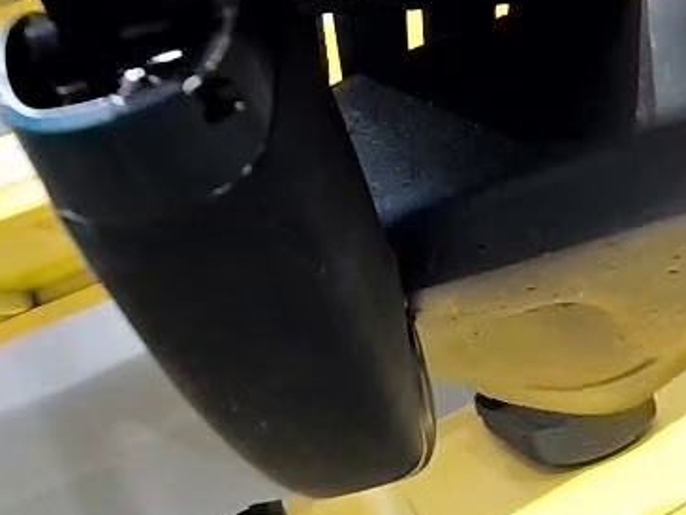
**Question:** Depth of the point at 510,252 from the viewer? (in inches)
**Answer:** Roughly 2.9 inches

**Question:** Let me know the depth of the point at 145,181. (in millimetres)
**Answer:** Roughly 56 millimetres

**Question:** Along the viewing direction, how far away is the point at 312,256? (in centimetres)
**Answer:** Roughly 6.3 centimetres

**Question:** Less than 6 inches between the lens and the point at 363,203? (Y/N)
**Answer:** Y

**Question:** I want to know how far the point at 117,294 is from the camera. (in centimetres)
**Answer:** Roughly 6.7 centimetres

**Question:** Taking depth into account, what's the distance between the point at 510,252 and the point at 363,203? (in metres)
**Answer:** Roughly 0.022 metres

